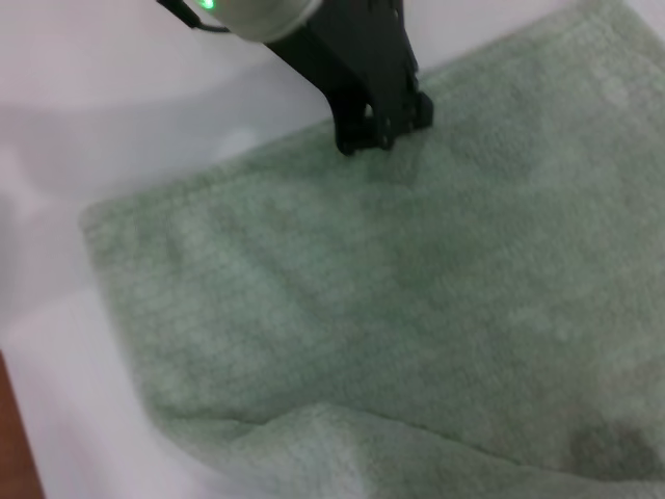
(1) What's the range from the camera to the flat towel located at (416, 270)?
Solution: 34.1 centimeters
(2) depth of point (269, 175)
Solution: 36.7 centimeters
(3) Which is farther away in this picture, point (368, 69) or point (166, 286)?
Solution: point (166, 286)
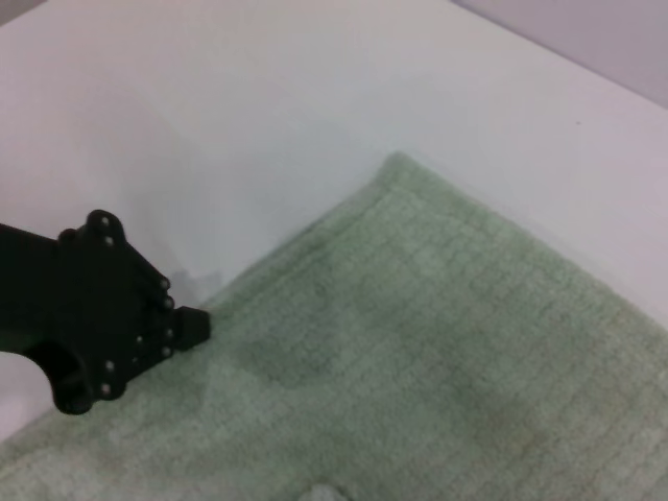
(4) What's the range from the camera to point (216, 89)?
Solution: 44.5 centimeters
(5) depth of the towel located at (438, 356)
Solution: 30.2 centimeters
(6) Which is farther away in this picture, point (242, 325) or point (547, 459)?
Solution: point (242, 325)
